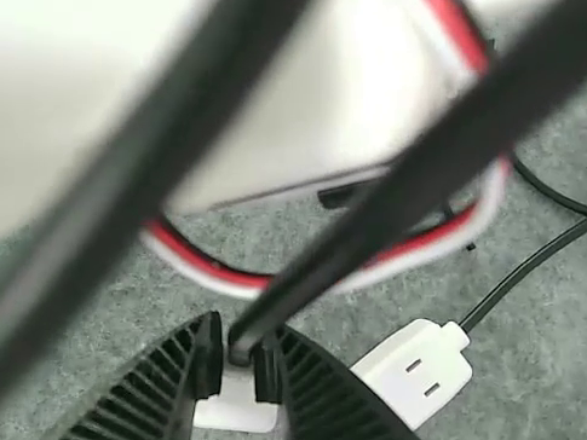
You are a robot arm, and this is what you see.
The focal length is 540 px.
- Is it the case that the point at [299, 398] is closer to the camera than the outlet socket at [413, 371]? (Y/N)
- Y
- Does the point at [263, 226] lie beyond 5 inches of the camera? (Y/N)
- Y
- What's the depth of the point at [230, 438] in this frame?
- 0.220 meters
